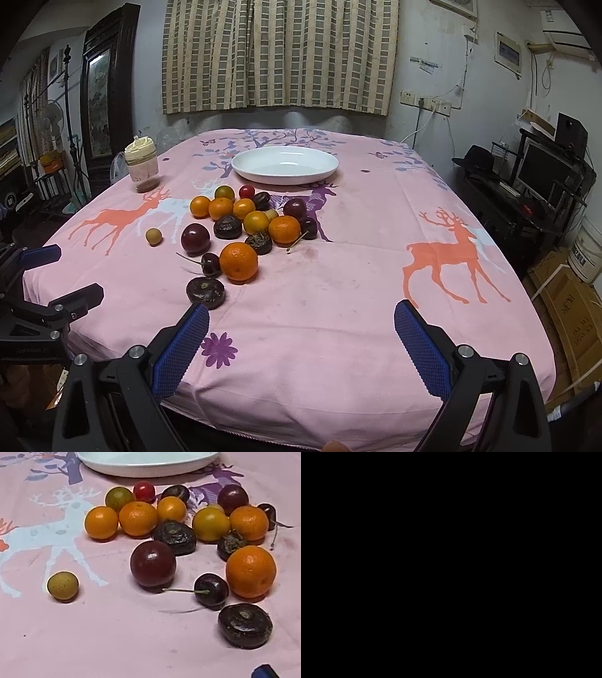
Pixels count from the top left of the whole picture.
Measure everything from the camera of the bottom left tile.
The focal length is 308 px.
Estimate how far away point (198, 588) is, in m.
0.253
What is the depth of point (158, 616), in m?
0.252
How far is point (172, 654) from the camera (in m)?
0.222
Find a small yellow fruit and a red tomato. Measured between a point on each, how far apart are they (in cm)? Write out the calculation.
Small yellow fruit: pixel (63, 585), depth ≈ 26.8 cm
Red tomato: pixel (144, 491), depth ≈ 39.1 cm
Difference in the image plane ≈ 14.6 cm
Depth difference = 39.1 - 26.8 = 12.3 cm
Total distance = sqrt(difference in the image plane^2 + depth difference^2) = sqrt(14.6^2 + 12.3^2) = 19.1 cm
